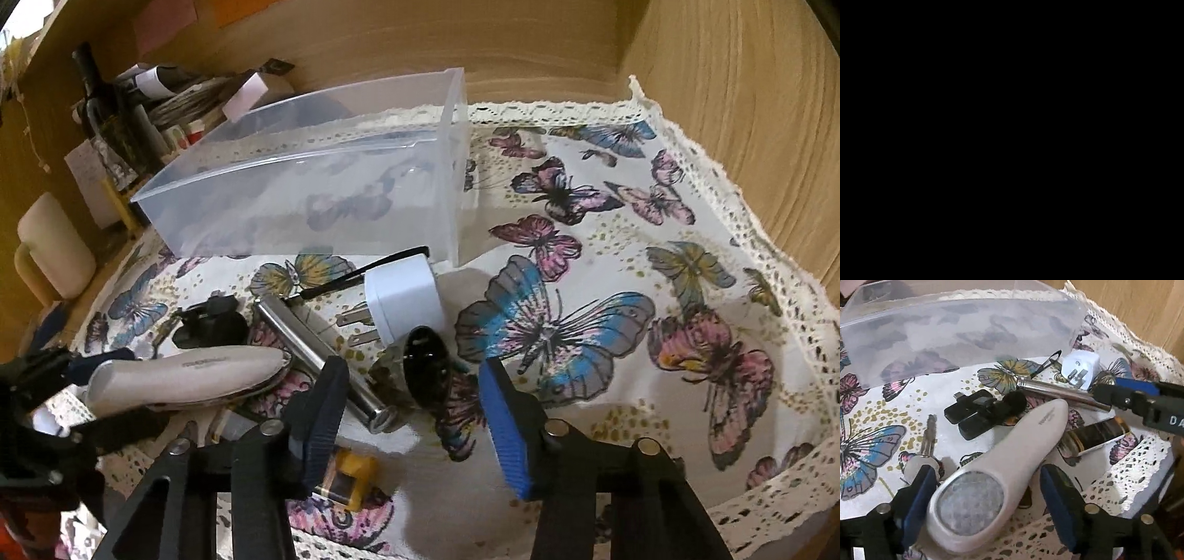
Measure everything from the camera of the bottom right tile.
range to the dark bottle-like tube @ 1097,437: 16.1 cm
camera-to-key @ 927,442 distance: 13.8 cm
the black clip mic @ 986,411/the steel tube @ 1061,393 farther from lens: The steel tube
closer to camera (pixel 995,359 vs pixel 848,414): Pixel 848,414
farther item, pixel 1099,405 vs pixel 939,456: Pixel 1099,405
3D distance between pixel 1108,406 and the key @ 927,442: 17.3 cm
